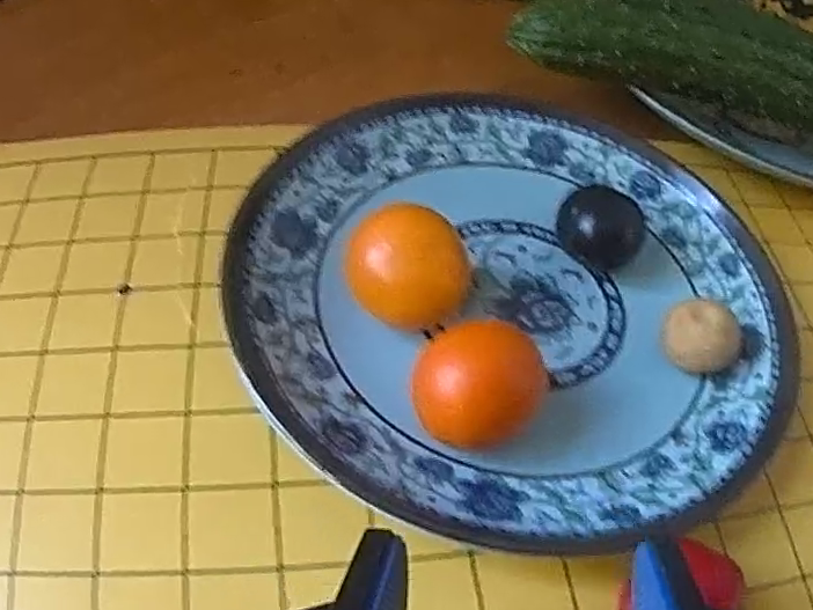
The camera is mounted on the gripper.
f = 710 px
> Identify the smaller object in real life: the small pale tan round fruit at (702,338) or the blue plate at (637,448).
small pale tan round fruit
> On screen, relative to the small dark purple-black round fruit at (599,223), is the blue plate at (637,448) up or down?
down
> With respect to the small pale tan round fruit at (702,338), what is the relative position of the small dark purple-black round fruit at (599,223) along the camera's left/right, up/down and forward/back axes? I need it in mm. Count right and down and forward as positive.
[-28, -36, 16]
> Does the small dark purple-black round fruit at (599,223) have a width above 50 millimeters? True or false?
false
